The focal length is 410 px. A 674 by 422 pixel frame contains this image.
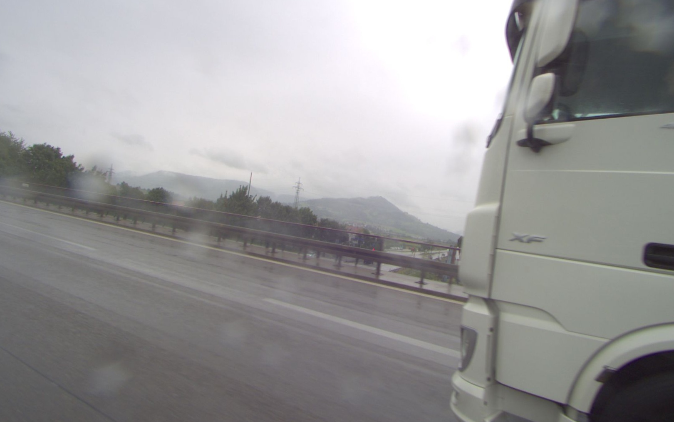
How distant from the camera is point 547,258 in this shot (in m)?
2.23

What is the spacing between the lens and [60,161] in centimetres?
5185

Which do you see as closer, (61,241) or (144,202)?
(61,241)

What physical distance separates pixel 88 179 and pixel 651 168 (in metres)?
60.7

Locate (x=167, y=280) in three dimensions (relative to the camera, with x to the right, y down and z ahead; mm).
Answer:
(-3165, 1248, 7751)

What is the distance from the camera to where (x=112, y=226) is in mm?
16976

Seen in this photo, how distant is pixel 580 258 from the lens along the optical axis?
86.3 inches

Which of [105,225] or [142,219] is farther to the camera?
[142,219]

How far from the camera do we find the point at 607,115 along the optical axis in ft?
7.12

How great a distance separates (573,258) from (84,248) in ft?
36.5

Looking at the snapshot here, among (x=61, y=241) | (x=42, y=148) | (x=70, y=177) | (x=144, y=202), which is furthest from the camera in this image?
(x=42, y=148)

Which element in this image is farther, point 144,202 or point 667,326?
point 144,202

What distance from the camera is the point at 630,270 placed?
6.82 feet

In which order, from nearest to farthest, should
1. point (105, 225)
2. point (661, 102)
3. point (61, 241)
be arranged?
point (661, 102) < point (61, 241) < point (105, 225)

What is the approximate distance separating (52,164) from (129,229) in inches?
1757

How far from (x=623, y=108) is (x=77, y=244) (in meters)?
11.8

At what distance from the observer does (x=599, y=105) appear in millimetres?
2113

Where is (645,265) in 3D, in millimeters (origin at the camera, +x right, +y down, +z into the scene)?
(1571, 267, 2038)

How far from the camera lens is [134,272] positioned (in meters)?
7.98

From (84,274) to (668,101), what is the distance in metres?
8.41

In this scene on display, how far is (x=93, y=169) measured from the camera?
53.4 meters

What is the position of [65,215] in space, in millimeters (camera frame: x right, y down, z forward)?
(-12299, 239, 18976)

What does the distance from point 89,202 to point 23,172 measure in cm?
4952
